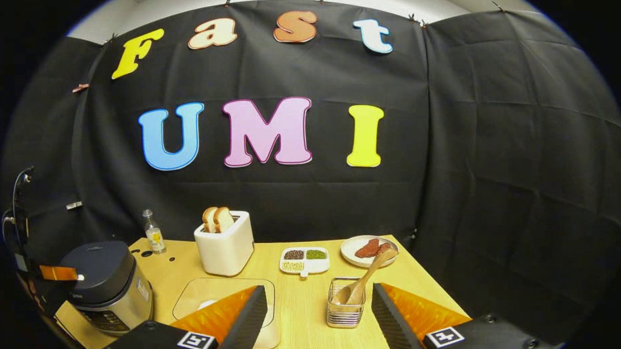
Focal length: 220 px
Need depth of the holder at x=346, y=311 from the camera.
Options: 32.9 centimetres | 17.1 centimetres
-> 32.9 centimetres
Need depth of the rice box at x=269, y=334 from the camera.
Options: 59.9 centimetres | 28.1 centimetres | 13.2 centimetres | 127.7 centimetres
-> 28.1 centimetres
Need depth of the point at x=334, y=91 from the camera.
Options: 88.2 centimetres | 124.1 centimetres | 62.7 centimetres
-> 88.2 centimetres
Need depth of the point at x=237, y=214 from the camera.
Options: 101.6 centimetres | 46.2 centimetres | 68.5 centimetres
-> 68.5 centimetres
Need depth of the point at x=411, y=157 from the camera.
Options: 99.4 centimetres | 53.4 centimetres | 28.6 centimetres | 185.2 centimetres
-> 99.4 centimetres
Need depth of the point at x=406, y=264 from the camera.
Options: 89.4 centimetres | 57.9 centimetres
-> 57.9 centimetres
